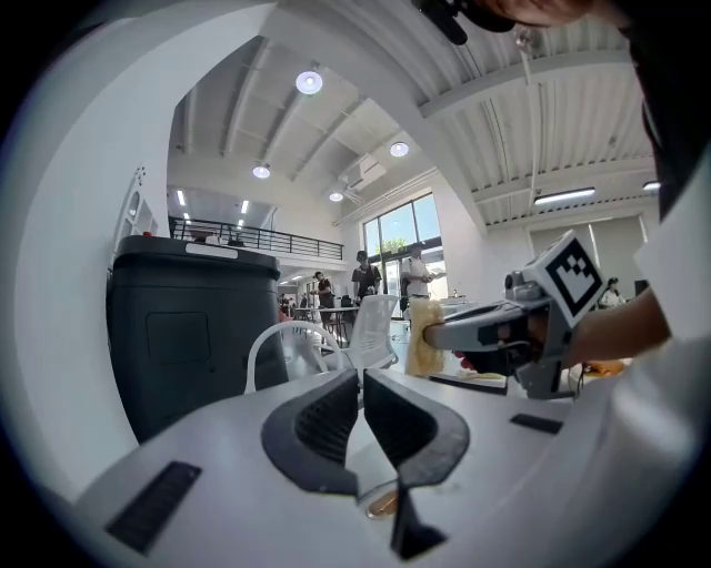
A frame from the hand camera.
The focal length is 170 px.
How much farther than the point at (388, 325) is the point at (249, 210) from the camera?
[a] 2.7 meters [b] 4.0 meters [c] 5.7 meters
[b]
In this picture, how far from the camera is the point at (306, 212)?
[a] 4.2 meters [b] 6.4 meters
[b]
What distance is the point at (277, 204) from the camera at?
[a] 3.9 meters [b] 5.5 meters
[b]
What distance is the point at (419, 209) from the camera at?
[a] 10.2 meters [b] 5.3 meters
[b]
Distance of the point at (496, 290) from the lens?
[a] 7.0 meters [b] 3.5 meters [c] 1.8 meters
[b]
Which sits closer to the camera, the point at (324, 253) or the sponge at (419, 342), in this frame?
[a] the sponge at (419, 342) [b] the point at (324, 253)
[a]
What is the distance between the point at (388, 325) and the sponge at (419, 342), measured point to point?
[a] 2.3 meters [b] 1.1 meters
[b]
